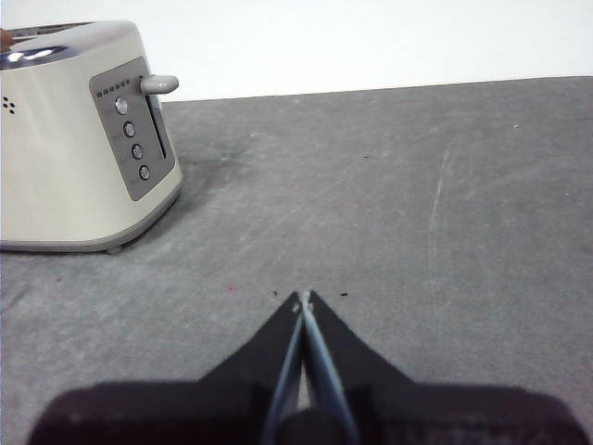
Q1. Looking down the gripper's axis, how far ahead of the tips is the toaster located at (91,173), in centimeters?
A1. 22.8 cm.

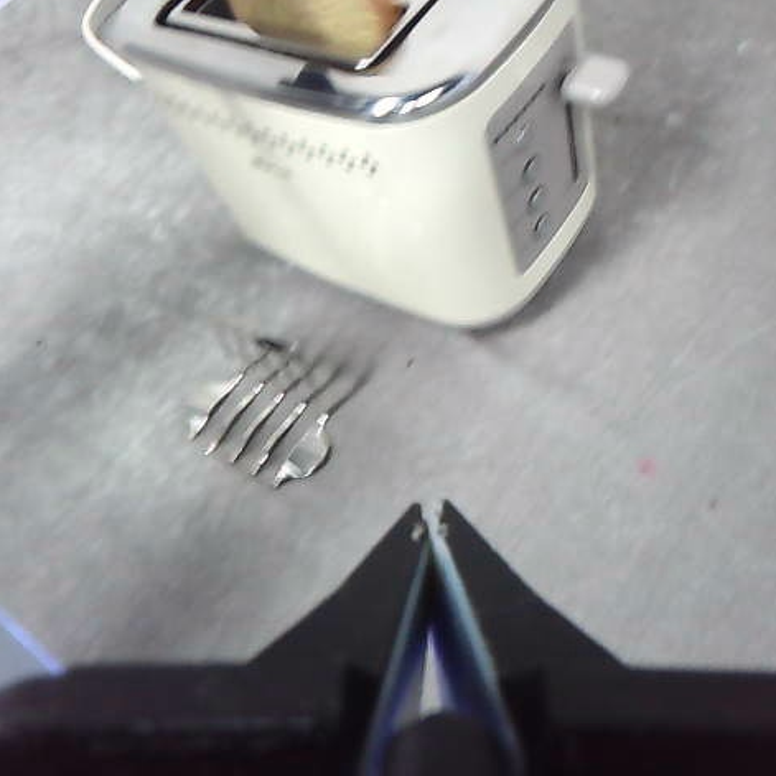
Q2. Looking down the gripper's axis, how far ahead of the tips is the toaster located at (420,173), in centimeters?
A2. 25.3 cm.

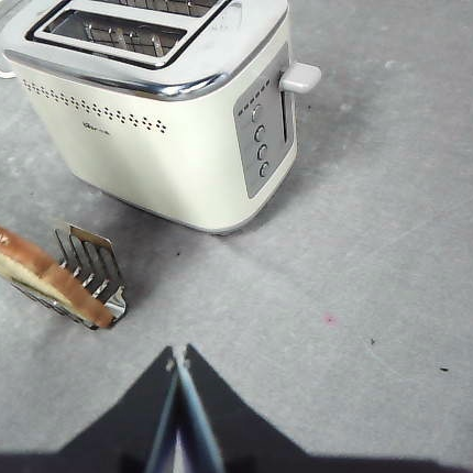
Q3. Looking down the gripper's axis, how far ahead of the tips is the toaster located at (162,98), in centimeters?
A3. 27.0 cm.

